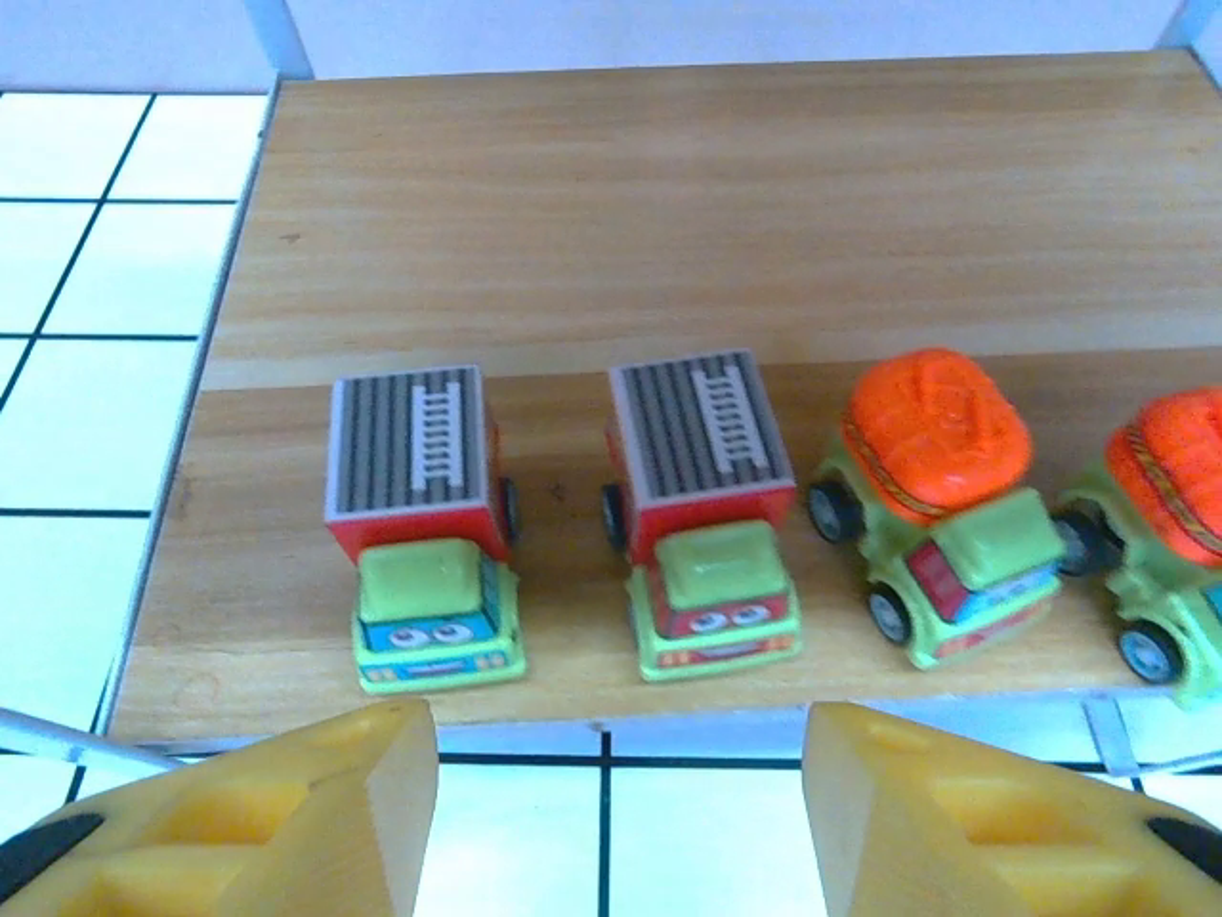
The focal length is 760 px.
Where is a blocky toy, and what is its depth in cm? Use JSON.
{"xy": [927, 459], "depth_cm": 12.4}
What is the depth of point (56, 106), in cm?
47.7
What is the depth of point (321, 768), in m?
0.072
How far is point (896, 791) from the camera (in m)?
0.068
